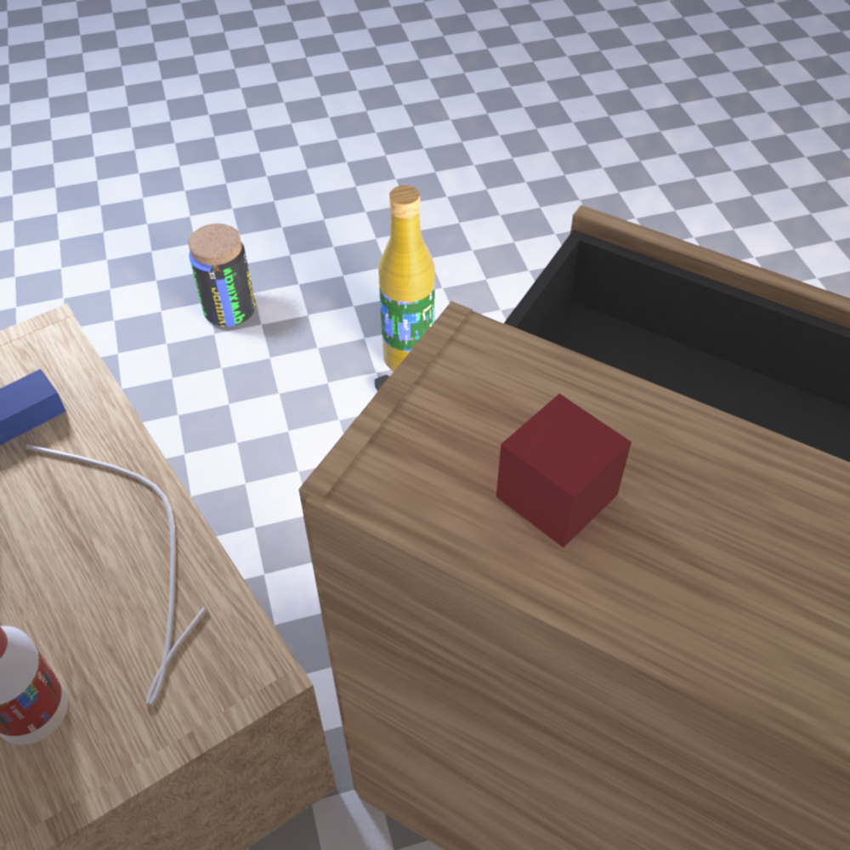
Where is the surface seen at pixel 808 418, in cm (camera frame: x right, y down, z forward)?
(24.0, -0.4, 60.8)

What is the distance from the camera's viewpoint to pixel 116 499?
75.3 cm

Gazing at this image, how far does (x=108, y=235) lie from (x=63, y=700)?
778 millimetres

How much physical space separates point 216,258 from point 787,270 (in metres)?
0.700

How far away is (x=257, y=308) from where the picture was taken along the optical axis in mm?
1181

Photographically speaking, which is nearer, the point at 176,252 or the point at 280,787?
the point at 280,787

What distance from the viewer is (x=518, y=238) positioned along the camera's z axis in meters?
1.259

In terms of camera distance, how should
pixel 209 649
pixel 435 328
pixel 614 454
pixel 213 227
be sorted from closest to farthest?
pixel 614 454
pixel 435 328
pixel 209 649
pixel 213 227

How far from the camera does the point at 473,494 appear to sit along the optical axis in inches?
18.64

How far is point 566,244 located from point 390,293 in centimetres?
40.9

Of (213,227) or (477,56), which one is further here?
(477,56)

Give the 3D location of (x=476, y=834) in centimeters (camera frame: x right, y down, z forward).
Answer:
(3.8, 29.9, 71.0)

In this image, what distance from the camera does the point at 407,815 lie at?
0.773m

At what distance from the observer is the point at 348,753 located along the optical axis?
0.751 metres

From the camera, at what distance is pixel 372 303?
118.4 centimetres

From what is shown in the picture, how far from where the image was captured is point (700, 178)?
1334 mm

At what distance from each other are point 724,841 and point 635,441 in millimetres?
208
